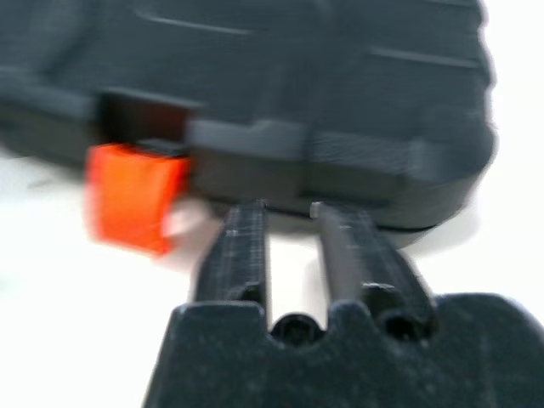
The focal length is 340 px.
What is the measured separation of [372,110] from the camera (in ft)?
0.400

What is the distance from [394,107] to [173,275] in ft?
0.368

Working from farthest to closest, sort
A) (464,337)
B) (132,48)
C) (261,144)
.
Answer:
(132,48) > (261,144) > (464,337)

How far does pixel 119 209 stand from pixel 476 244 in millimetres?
152

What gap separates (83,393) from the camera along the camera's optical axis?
4.77 inches

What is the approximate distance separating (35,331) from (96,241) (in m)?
0.042

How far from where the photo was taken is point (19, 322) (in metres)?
0.133

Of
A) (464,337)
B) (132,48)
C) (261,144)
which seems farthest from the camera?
(132,48)

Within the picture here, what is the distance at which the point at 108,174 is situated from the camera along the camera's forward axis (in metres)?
0.116

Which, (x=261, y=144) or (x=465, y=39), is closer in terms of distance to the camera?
(x=261, y=144)

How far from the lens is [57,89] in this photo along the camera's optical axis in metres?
0.126

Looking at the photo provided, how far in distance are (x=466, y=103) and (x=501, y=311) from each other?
9.3 centimetres

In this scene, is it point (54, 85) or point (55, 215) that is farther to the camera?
point (55, 215)

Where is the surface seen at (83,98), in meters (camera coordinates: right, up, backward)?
(-0.068, 0.038, -0.124)

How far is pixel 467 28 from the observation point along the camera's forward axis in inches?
5.95

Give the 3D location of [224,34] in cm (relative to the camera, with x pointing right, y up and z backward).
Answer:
(-1.8, 7.0, -14.2)

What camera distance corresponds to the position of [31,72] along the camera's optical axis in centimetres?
12.9

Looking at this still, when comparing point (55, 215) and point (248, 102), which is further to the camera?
point (55, 215)

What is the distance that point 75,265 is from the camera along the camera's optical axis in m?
0.147

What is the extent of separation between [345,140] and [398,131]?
0.020 metres

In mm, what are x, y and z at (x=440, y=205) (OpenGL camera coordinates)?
(63, -2, -122)

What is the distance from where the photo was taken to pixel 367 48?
139 millimetres

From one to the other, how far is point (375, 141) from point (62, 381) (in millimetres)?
143
